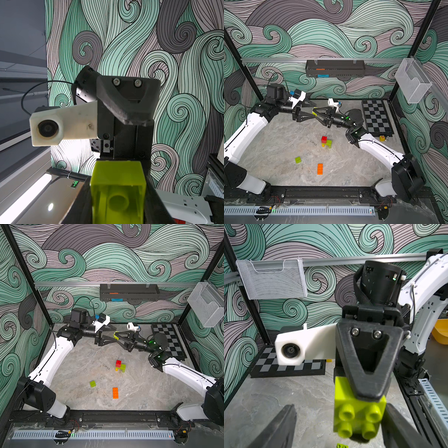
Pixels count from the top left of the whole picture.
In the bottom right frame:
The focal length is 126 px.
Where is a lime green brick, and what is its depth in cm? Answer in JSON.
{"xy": [358, 417], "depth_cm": 8.2}
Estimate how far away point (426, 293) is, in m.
0.289
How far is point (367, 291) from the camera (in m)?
0.196
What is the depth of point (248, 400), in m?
0.513
